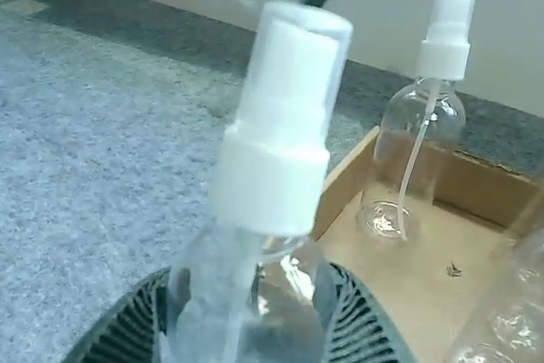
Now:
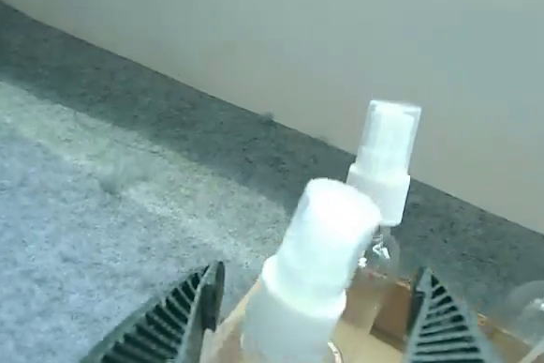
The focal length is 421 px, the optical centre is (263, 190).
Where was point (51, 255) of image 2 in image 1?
[182, 157]
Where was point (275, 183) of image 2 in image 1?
[352, 105]
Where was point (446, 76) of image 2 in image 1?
out of view
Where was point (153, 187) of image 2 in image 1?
hidden
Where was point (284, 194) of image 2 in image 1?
[360, 113]
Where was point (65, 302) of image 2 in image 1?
[197, 186]
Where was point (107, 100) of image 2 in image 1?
[202, 51]
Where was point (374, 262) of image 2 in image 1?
[443, 118]
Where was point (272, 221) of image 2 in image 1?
[351, 133]
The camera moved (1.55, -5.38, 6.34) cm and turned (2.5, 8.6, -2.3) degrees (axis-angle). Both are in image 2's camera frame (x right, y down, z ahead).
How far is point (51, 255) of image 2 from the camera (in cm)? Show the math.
Same point in image 1: (182, 157)
Lens distortion: small
Corrected for the turn = (182, 157) rotated by (-2.5, -8.6, 2.3) degrees = (115, 170)
Shift in y = 170 - 255 = -85 px
Pixels from centre = 170 - 190 = -20 px
Depth = (focal length · move down - pixels from centre · move ahead) / shift = (421 · (-5.38) - (-20) · 6.34) / (-85) = (-2264.98 - (-126.8)) / (-85) = -2138.18 / (-85) = 25.2 cm
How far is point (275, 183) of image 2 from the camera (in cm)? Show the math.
Same point in image 1: (352, 105)
Lens distortion: small
Corrected for the turn = (352, 105) rotated by (-2.5, -8.6, 2.3) degrees = (290, 128)
Shift in y = 128 - 183 = -55 px
Pixels from centre = 128 - 190 = -62 px
Depth = (focal length · move down - pixels from centre · move ahead) / shift = (421 · (-5.38) - (-62) · 6.34) / (-55) = (-2264.98 - (-393.08)) / (-55) = -1871.9 / (-55) = 34.0 cm
